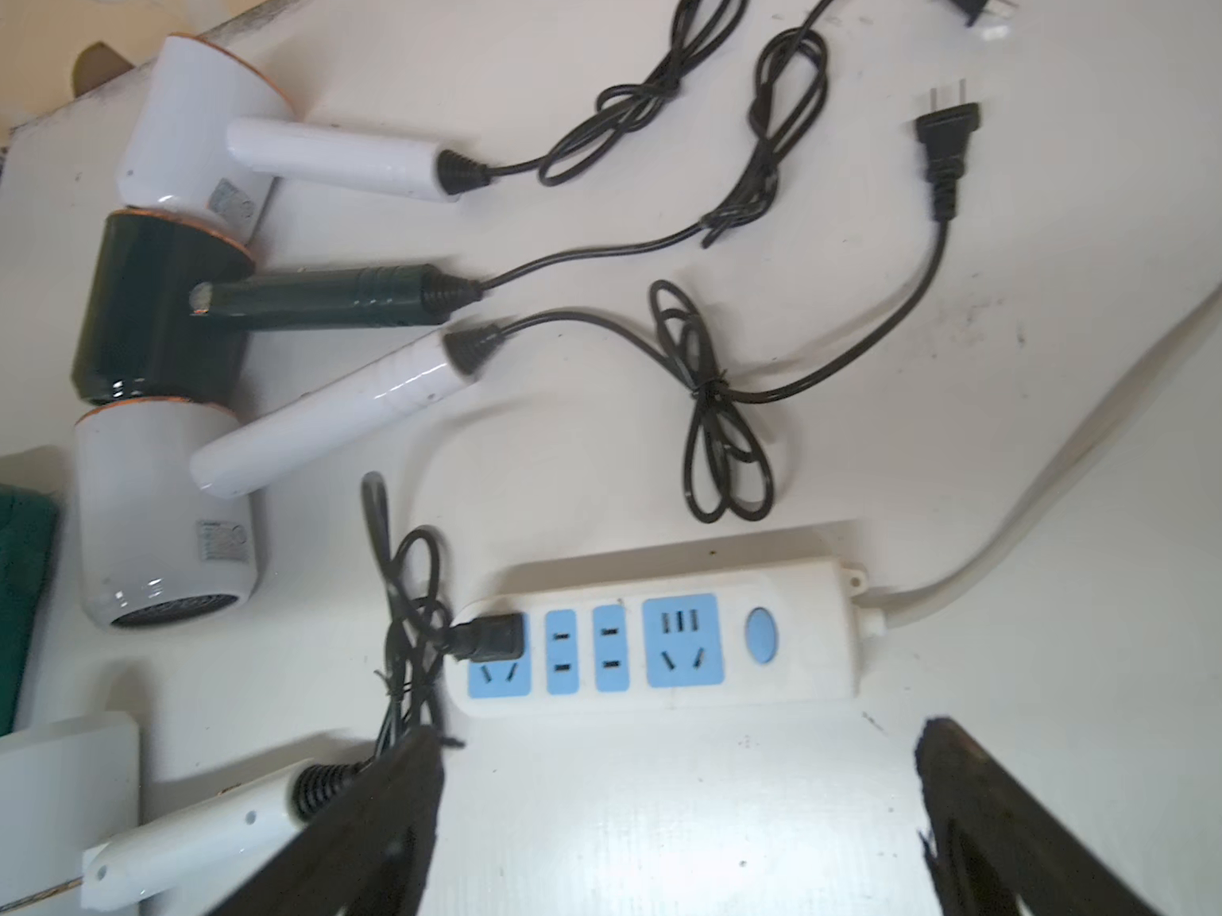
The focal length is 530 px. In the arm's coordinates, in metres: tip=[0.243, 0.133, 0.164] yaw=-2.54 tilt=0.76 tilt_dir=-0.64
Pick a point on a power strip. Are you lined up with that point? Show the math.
Power strip: pixel (741, 636)
Going straight down, the gripper lands at: (765, 674)
Offset right in the image ≈ -0.010 m
Offset up in the image ≈ 0.013 m
Image right, in the arm's axes = (cos(yaw), sin(yaw)) = (cos(-2.54), sin(-2.54)) = (-0.824, -0.566)
Image up, in the arm's axes = (-sin(yaw), cos(yaw)) = (0.566, -0.824)
Move = offset right * image right + offset up * image up = -0.010 * (-0.824, -0.566) + 0.013 * (0.566, -0.824) = (0.016, -0.005) m
New position = tip + move = (0.243, 0.133) + (0.016, -0.005) = (0.259, 0.128) m
Length of the move = sqrt(0.016^2 + (-0.005)^2) = 0.017 m
Lined up (within 0.02 m)? 0.017 < 0.02, so yes
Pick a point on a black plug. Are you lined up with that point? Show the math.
Black plug: pixel (493, 636)
Going straight down, the gripper lands at: (765, 674)
Offset right in the image ≈ -0.122 m
Offset up in the image ≈ 0.011 m
Image right, in the arm's axes = (cos(yaw), sin(yaw)) = (cos(-2.54), sin(-2.54)) = (-0.824, -0.566)
Image up, in the arm's axes = (-sin(yaw), cos(yaw)) = (0.566, -0.824)
Move = offset right * image right + offset up * image up = -0.122 * (-0.824, -0.566) + 0.011 * (0.566, -0.824) = (0.107, 0.060) m
New position = tip + move = (0.243, 0.133) + (0.107, 0.060) = (0.350, 0.193) m
Length of the move = sqrt(0.107^2 + 0.060^2) = 0.123 m
Lined up (within 0.02 m)? 0.123 >= 0.02, so no
